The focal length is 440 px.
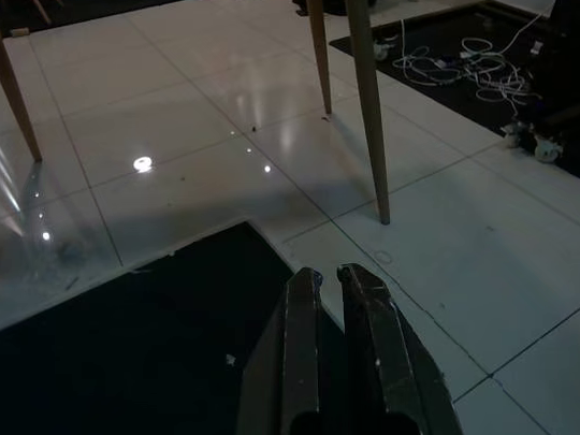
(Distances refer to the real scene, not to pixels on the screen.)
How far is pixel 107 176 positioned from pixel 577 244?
1.39 meters

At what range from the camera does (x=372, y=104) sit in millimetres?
1018

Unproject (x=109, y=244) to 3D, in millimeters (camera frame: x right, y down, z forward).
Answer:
(-490, 73, 1206)

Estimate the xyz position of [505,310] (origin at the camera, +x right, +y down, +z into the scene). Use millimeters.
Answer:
(496, 215, 996)

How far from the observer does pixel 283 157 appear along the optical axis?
1474mm

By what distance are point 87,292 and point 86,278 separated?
47mm

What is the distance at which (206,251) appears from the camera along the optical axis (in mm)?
1167

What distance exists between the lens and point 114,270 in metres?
1.13

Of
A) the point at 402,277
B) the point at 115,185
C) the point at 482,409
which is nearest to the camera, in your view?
the point at 482,409

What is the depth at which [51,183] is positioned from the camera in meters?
1.43

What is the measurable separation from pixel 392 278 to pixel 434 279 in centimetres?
10.2

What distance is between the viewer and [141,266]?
3.728 ft

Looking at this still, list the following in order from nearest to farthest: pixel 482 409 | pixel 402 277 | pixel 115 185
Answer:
pixel 482 409 < pixel 402 277 < pixel 115 185

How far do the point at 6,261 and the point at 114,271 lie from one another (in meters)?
0.30

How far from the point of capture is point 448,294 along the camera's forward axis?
1.03 meters

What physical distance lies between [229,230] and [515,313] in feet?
2.44

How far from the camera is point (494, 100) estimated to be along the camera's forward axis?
1689 millimetres

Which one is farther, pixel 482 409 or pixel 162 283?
pixel 162 283

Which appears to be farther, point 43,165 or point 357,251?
point 43,165

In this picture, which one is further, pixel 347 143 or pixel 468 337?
pixel 347 143

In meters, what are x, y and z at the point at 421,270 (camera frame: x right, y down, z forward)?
(0.328, 0.131, 1.089)

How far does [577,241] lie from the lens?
1.14m

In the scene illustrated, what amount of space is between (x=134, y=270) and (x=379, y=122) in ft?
2.33
